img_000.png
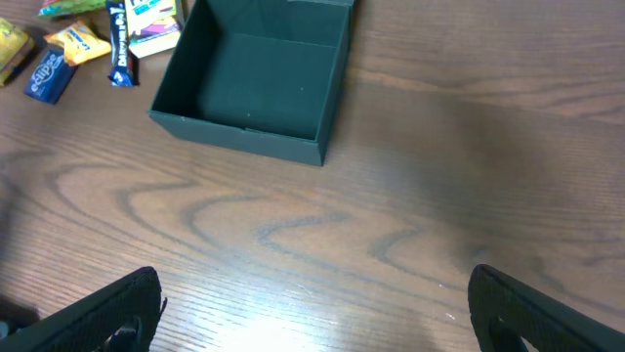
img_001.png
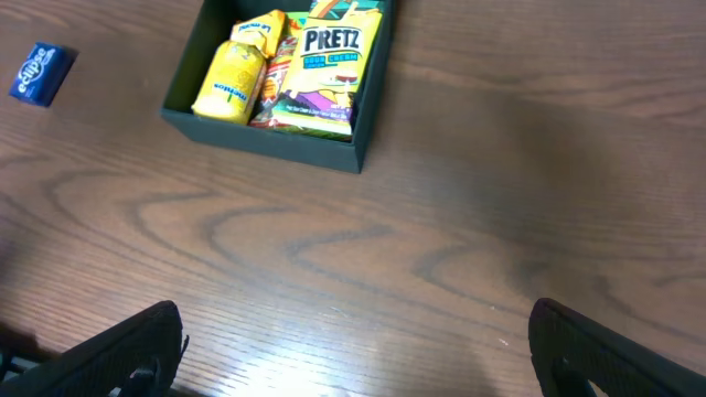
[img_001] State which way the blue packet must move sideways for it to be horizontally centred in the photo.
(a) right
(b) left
a
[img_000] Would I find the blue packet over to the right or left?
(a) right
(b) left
b
